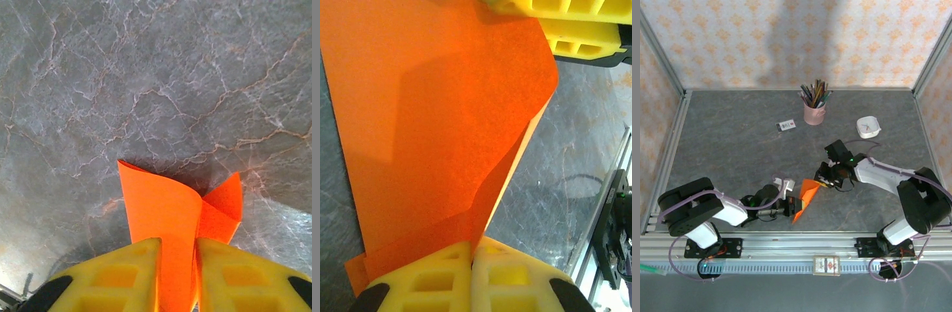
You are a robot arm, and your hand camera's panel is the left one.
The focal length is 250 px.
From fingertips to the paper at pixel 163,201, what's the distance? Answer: 0.04 m away.
